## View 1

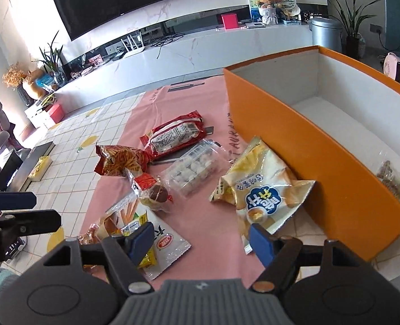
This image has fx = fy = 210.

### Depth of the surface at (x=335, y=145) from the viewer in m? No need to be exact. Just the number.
0.14

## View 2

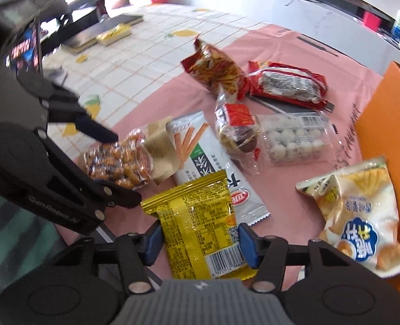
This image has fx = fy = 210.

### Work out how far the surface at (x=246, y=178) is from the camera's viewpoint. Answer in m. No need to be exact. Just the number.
0.19

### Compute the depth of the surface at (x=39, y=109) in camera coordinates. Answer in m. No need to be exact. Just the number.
0.12

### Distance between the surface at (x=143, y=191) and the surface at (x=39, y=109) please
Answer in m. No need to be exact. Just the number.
0.12

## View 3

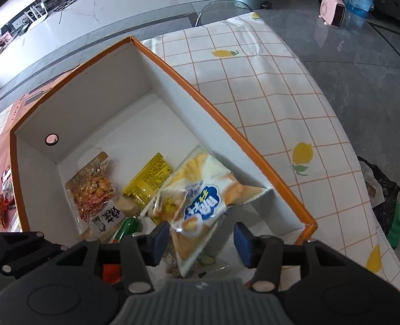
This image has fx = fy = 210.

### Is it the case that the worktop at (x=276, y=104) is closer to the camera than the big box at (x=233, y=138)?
No.

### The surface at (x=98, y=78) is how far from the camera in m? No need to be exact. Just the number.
0.25

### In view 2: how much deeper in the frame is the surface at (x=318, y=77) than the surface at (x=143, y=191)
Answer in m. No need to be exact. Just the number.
0.08

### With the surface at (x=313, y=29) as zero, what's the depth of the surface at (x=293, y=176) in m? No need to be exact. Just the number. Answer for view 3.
-0.77

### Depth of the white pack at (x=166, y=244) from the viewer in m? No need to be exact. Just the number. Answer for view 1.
0.24

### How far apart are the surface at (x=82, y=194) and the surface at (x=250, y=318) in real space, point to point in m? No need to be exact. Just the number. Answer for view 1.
0.39

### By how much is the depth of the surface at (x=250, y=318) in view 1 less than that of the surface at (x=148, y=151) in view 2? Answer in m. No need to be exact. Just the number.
0.14

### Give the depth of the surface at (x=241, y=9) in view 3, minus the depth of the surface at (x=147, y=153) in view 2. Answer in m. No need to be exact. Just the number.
0.96

